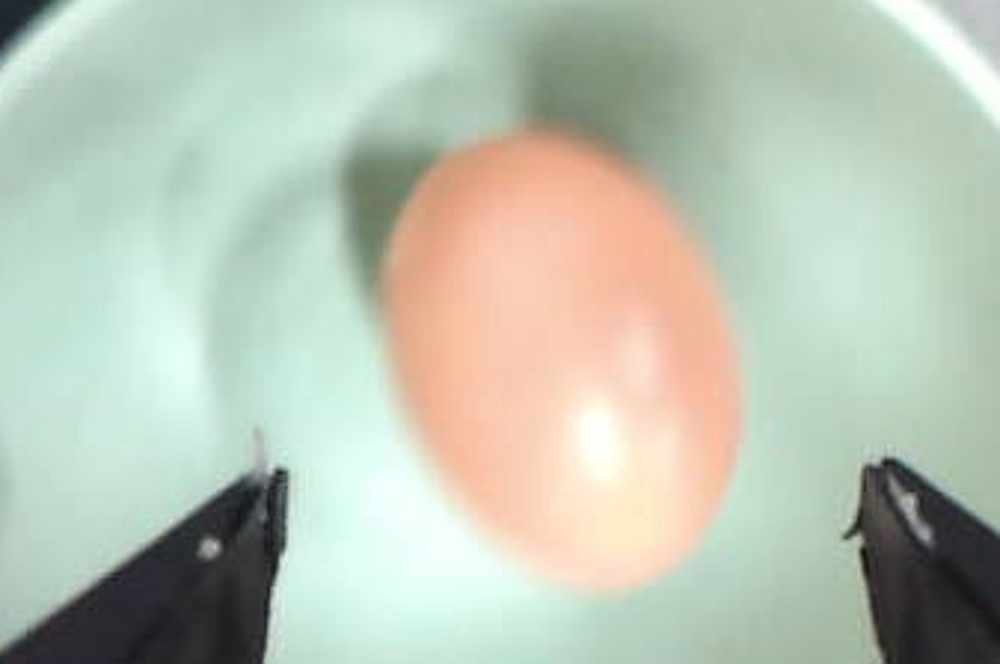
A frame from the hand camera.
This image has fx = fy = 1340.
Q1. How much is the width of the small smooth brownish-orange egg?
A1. Around 43 mm across.

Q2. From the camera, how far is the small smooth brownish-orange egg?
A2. Roughly 166 mm.

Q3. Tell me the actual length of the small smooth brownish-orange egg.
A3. It measures roughly 60 mm.

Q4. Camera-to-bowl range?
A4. Estimated at 169 mm.

